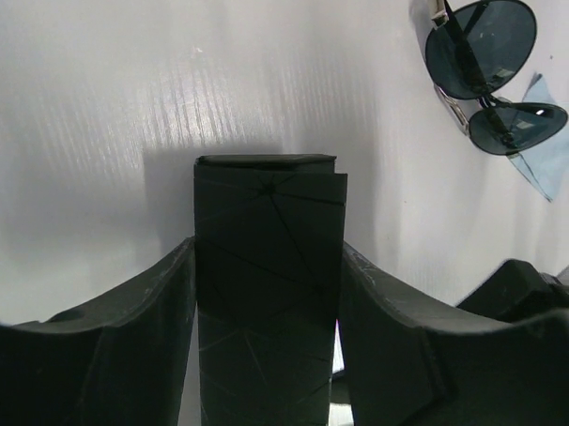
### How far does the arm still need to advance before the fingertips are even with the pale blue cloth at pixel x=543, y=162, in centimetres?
16 cm

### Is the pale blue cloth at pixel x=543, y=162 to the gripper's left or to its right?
right

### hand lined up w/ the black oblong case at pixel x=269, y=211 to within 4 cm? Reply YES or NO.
YES

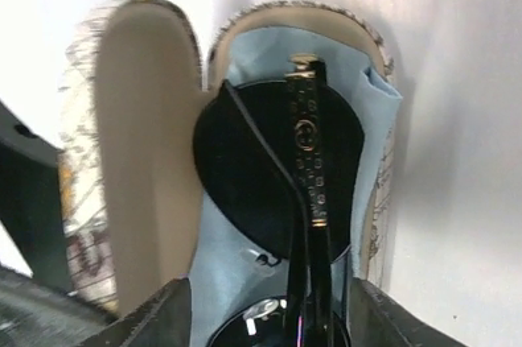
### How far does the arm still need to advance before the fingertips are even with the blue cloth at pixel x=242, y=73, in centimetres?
5 cm

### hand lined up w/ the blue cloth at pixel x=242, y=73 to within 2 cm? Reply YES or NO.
NO

